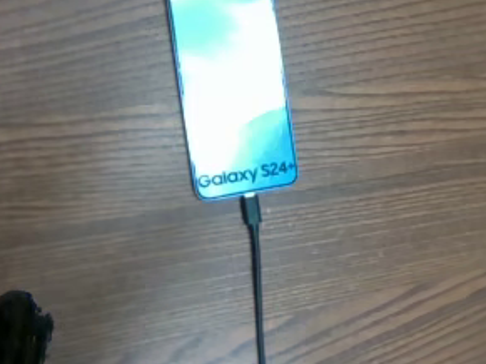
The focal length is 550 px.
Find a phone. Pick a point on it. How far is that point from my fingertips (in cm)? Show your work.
Where the fingertips would meet: pixel (301, 323), depth ≈ 9.5 cm
Phone: pixel (222, 10), depth ≈ 38.5 cm
Forward = object depth - fingertip depth = 38.5 - 9.5 = 29.0 cm
Right of the fingertips ≈ -5.8 cm
Down from the fingertips ≈ -11.9 cm
Total distance = sqrt(forward^2 + right^2 + down^2) = sqrt(29.0^2 + (-5.8)^2 + (-11.9)^2) = 31.9 cm
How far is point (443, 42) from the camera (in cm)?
45.3
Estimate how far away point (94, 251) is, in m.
0.359
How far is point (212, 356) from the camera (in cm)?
38.1
